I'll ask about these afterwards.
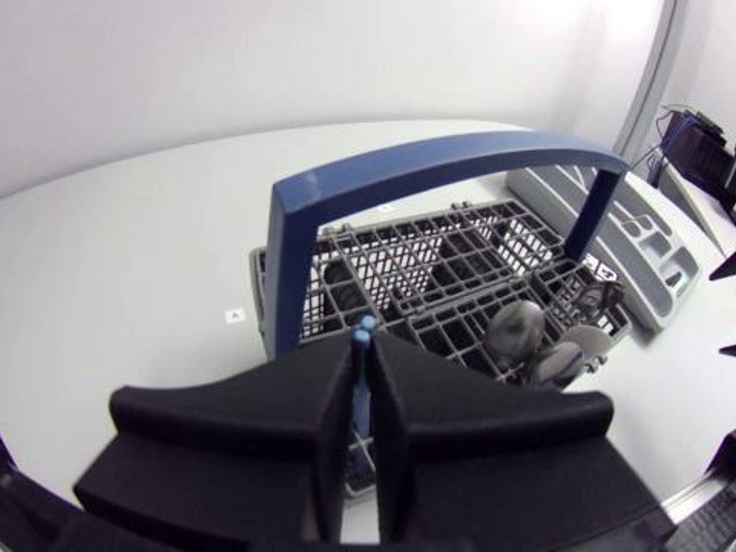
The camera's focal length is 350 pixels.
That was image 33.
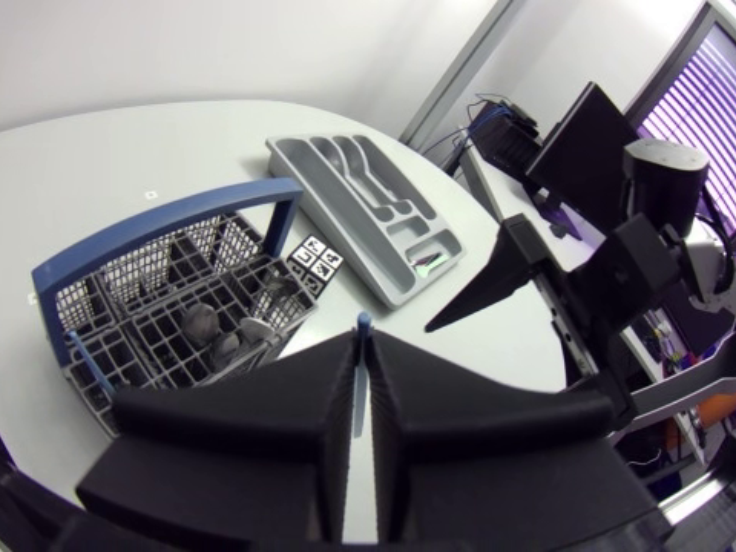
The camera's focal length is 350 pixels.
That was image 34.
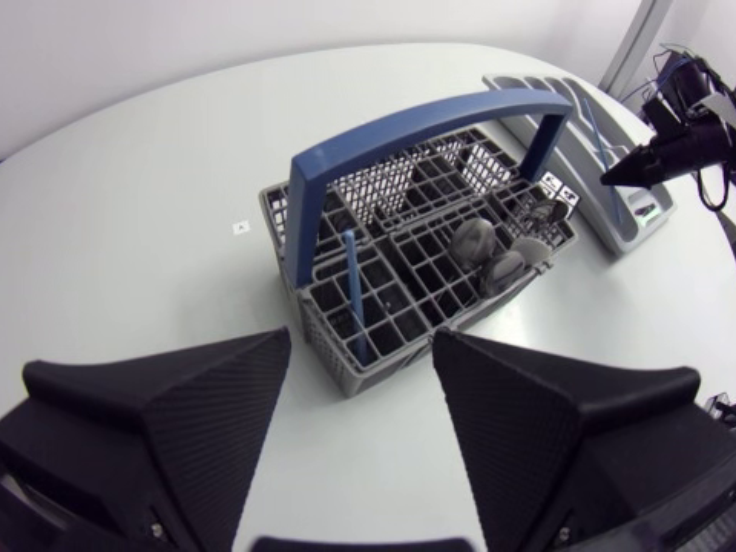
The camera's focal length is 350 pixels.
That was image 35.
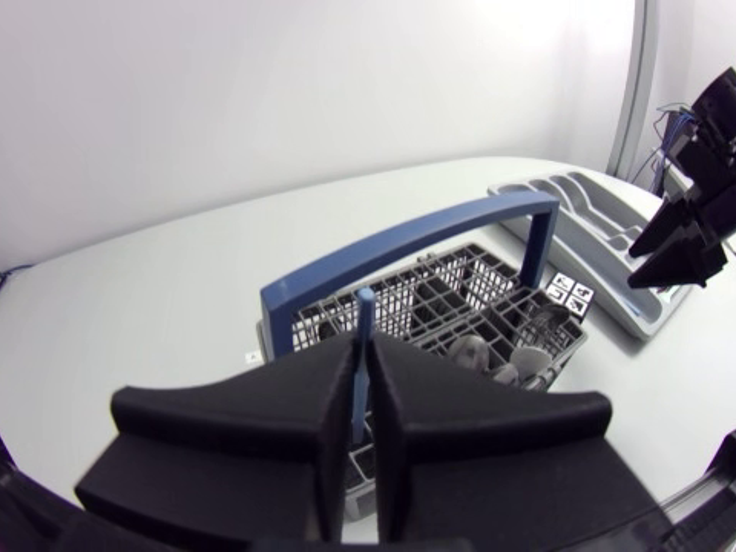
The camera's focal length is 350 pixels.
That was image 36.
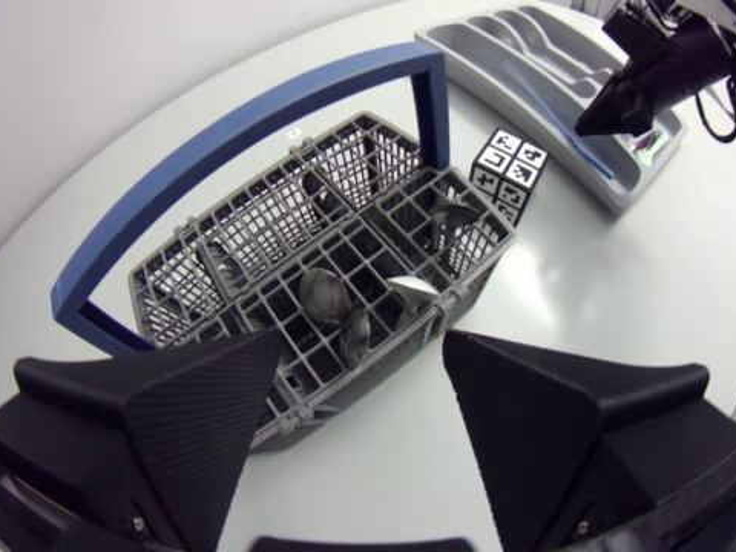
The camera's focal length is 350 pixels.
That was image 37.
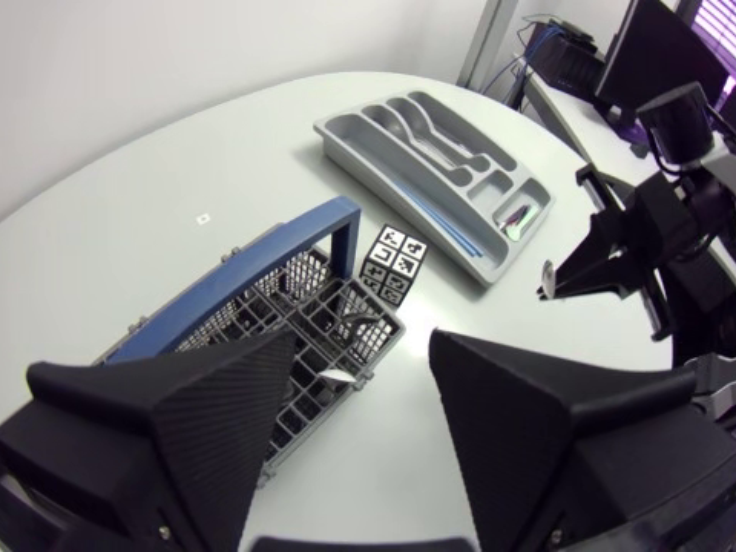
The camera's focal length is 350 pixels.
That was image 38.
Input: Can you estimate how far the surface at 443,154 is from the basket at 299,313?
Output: 46.6 centimetres or so.
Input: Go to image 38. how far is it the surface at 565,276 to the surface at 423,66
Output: I get 101.2 centimetres.
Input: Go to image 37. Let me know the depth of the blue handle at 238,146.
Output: Around 10.9 centimetres.
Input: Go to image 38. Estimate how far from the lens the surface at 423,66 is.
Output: I'd say 99.1 centimetres.
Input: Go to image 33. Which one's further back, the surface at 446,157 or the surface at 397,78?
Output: The surface at 397,78 is further.
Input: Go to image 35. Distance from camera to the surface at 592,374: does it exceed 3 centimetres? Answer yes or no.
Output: yes
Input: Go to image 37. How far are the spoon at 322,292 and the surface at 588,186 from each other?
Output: roughly 32.4 centimetres
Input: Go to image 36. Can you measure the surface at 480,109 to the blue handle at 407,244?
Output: ~74.7 centimetres
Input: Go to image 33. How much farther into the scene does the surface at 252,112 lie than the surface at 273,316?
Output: Approximately 41.2 centimetres.
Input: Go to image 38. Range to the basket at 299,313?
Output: The basket at 299,313 sits about 26.4 centimetres away.
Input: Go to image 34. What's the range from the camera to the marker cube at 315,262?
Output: Its depth is about 43.2 centimetres.
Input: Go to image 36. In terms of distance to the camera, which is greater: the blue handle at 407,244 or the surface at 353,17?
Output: The surface at 353,17 is the more distant one.
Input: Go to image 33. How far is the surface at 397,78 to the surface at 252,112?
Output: 28.8 centimetres
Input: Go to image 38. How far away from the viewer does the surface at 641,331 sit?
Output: About 48.1 centimetres from the camera.
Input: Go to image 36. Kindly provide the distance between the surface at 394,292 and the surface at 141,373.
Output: 31.3 centimetres
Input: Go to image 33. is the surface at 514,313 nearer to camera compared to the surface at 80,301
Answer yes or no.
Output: yes
